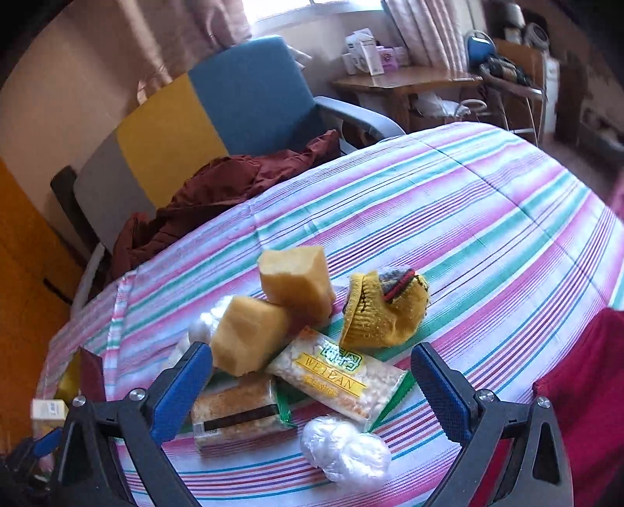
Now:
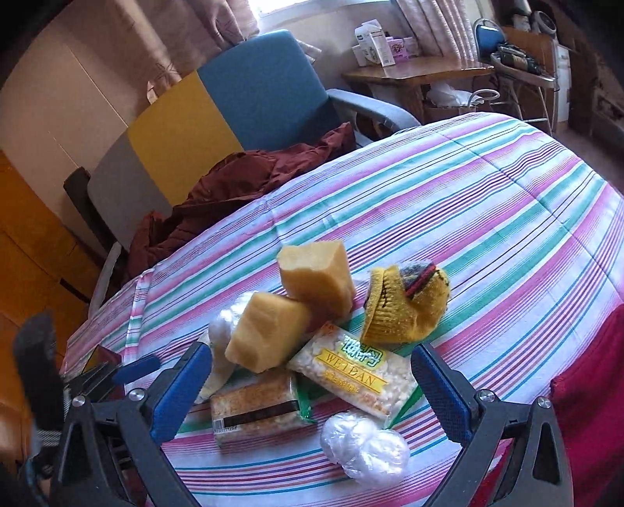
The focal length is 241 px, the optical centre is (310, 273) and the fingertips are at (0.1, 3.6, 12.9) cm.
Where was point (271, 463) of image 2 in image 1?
[252, 467]
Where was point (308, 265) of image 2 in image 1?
[288, 270]
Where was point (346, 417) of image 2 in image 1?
[326, 421]
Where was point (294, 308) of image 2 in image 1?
[274, 313]
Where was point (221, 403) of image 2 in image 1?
[201, 407]
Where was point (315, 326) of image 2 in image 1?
[294, 330]
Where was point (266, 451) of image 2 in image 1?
[247, 455]
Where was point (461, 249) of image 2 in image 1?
[442, 255]
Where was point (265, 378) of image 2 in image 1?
[244, 382]
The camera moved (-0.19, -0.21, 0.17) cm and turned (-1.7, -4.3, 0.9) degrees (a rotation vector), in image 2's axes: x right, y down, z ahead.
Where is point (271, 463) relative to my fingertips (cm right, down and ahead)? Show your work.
Same point in image 1: (252, 467)
Lens distortion: too large to triangulate
Depth ≈ 16.1 cm
Right of the camera ≈ -3.5 cm
Down from the camera ≈ 16.8 cm
From the fingertips = (right, down, depth) - fingertips = (-3.5, 16.8, 16.1) - (0.1, 3.6, 12.9) = (-3.6, 13.2, 3.2) cm
If I closed now, would that point be between the fingertips? no
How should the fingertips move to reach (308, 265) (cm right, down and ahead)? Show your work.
Same point in image 1: (288, 270)
Lens distortion: small
With the camera's turn undone = (288, 270) rotated by (1.7, 4.3, -0.9) degrees = (306, 263)
Disparity in x = 306 - 308 = -2 px, too small to triangulate
Depth ≈ 19.8 cm
Right of the camera = (x - centre x) × depth / focal length = (308 - 310) × 19.8 / 241 = -0.2 cm
Down from the camera = (y - centre y) × depth / focal length = (265 - 273) × 19.8 / 241 = -0.7 cm
From the fingertips = (right, down, depth) - fingertips = (-0.2, -0.7, 19.8) - (0.1, 3.6, 12.9) = (-0.3, -4.3, 6.9) cm
If I closed now, would that point be between the fingertips? no
